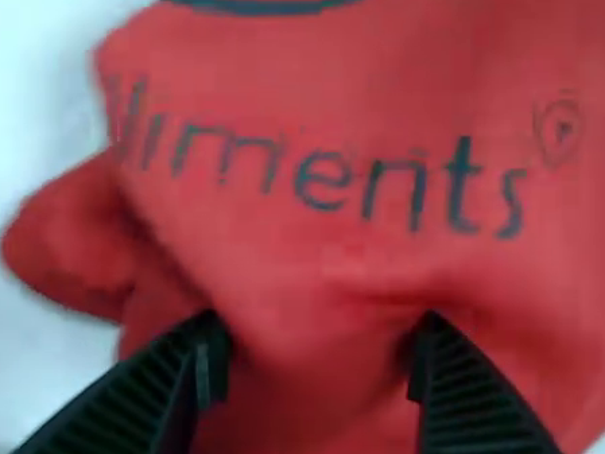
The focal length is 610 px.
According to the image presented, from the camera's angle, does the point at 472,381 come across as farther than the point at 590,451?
No

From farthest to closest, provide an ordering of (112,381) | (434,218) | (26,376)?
(26,376)
(434,218)
(112,381)

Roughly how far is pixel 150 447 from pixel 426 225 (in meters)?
0.074

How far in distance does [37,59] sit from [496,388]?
0.129m

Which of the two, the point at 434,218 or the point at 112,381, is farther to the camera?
the point at 434,218

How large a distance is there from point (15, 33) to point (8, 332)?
8.6 cm

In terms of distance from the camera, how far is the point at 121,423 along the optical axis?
0.093 metres

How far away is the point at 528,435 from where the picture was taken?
0.093 m

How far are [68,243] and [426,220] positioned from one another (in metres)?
0.088

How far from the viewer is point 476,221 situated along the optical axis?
137 mm

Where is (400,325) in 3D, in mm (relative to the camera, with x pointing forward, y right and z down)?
(136, 21, 22)

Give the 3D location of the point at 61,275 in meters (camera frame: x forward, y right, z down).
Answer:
(0.155, -0.063, 0.013)

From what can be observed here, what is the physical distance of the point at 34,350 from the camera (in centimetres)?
17.7

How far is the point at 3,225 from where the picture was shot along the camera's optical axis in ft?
0.539

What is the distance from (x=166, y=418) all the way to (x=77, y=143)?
9.0 centimetres

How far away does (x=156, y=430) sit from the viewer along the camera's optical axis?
0.093 m

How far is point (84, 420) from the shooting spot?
9.2cm

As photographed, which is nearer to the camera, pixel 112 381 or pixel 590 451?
pixel 112 381

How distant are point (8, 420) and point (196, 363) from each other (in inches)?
4.09

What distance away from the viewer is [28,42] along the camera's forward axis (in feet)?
0.489

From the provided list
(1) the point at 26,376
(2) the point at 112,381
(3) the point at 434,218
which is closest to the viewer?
(2) the point at 112,381

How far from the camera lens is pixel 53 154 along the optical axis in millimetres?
159

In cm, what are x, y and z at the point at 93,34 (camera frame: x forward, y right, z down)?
(14.9, -5.2, -4.8)
